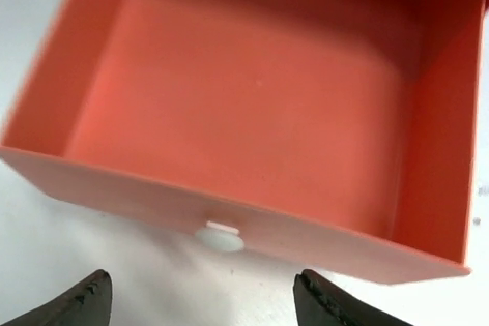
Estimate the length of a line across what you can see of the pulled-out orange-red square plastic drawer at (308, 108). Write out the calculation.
True span ≈ 18.7 cm
Endpoints: (29, 76), (475, 128)
Apparent span = √((475 − 29)² + (128 − 76)²) = 449 px
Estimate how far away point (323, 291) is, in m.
0.118
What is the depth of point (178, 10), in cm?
24.2
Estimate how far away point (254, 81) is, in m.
0.233
